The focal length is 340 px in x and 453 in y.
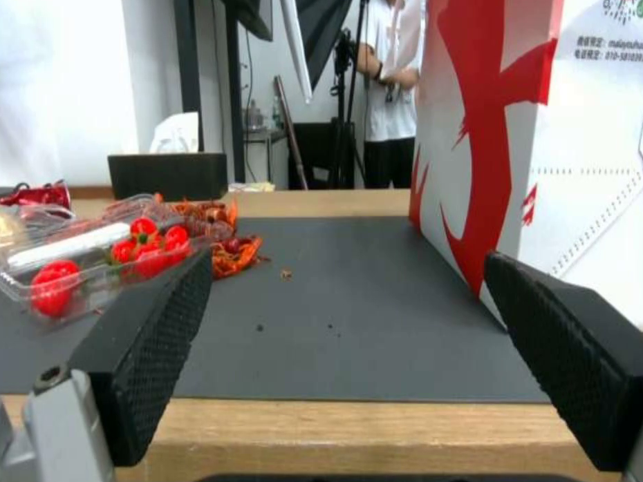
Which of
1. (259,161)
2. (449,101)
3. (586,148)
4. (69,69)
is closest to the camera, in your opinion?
(586,148)

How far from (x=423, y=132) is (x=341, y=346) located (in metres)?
0.249

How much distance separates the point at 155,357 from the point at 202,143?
0.841m

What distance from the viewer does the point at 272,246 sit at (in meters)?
0.462

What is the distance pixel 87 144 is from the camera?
0.783 m

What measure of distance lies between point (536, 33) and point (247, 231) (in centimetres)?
40.4

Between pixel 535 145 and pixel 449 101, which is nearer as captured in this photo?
pixel 535 145

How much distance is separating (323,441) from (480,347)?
13.6 cm

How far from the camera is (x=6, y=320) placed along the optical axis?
0.301m

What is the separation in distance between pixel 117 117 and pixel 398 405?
814mm

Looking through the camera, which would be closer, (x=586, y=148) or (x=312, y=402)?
(x=312, y=402)

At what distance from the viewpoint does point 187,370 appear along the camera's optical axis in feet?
0.776

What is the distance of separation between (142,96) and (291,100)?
1.987 m

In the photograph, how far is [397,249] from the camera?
439 millimetres

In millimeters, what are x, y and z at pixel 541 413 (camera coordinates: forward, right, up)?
(192, 126, -74)

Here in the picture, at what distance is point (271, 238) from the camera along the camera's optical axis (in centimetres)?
49.3

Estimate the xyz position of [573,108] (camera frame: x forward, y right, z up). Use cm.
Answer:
(23.0, 17.2, 6.8)

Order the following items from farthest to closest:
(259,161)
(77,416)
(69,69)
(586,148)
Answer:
(259,161), (69,69), (586,148), (77,416)

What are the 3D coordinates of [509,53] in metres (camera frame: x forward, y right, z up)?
(0.250, 0.139, 0.104)

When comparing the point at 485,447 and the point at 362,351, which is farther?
the point at 362,351

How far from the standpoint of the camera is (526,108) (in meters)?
0.235

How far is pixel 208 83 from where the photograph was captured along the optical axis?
109.7cm

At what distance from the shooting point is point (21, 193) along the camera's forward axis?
523 millimetres
